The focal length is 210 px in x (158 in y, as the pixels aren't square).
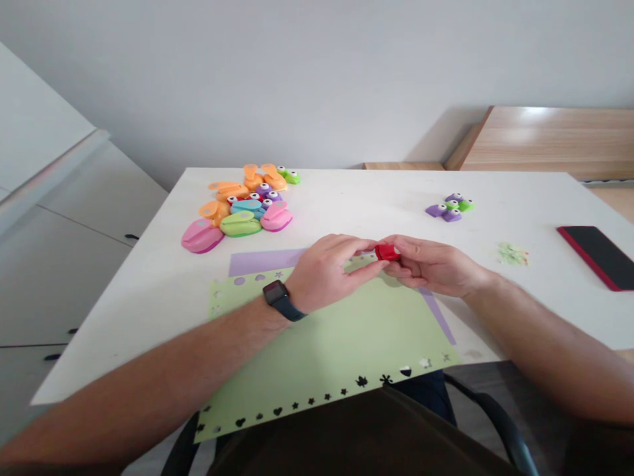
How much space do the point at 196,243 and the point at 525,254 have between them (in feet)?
1.858

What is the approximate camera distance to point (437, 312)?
0.912 ft

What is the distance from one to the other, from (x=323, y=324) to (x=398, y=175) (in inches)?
18.02

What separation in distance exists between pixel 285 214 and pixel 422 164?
3.076ft

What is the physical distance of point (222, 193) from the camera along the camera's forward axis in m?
0.413

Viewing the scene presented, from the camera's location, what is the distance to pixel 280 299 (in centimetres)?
23.1

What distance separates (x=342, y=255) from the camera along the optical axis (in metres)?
0.226

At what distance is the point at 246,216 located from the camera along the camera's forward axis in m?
0.351

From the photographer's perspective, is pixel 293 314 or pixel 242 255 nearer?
pixel 293 314

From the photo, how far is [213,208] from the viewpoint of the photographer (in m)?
0.368

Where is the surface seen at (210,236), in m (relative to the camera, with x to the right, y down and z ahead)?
(-0.170, -0.004, 0.360)

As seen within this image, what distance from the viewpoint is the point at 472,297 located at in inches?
9.15

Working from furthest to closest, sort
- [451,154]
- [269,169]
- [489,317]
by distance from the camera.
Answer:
[451,154] → [269,169] → [489,317]

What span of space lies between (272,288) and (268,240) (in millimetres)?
142

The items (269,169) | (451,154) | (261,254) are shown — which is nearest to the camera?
(261,254)

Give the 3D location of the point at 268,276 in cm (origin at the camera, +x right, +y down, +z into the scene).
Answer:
(-7.4, 7.9, 33.2)

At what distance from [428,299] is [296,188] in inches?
14.79

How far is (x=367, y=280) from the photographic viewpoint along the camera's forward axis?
24.5 centimetres

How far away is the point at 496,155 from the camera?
848mm

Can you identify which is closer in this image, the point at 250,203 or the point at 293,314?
the point at 293,314

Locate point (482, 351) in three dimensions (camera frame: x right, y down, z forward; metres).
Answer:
(0.216, 0.197, 0.247)

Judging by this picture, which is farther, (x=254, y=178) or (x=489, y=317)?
(x=254, y=178)

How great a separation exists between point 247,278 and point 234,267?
0.106 feet
